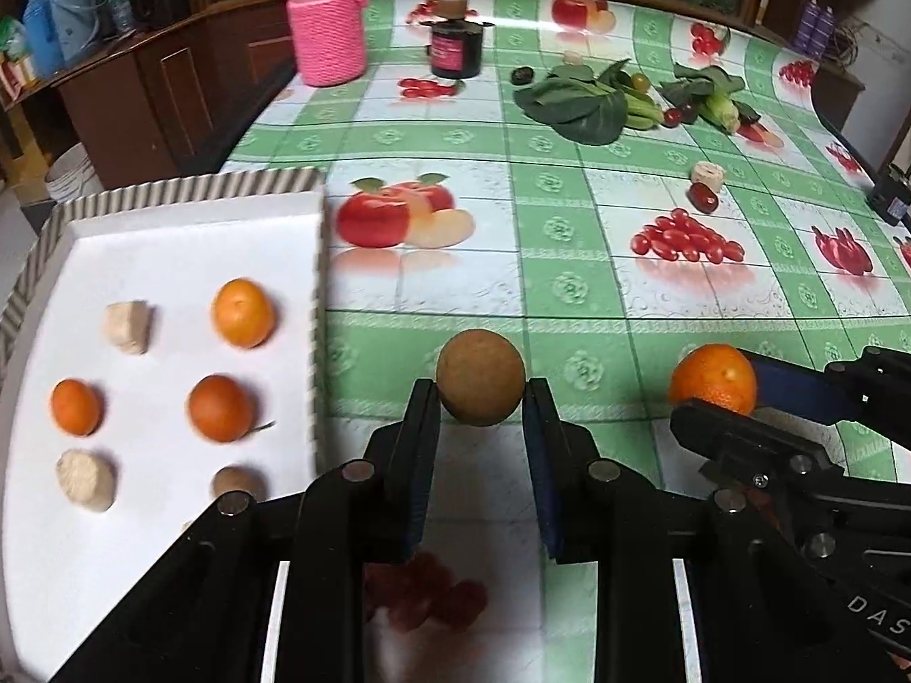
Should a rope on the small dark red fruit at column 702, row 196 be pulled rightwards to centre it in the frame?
no

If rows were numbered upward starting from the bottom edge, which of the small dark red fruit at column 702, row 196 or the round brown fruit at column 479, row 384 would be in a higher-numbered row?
the small dark red fruit

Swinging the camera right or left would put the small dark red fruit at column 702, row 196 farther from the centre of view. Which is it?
left

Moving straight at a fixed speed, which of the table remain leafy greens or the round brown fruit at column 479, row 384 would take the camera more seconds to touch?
the table remain leafy greens

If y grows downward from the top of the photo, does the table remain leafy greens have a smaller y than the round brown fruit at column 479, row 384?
yes

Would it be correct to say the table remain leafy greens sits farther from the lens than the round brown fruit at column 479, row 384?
yes

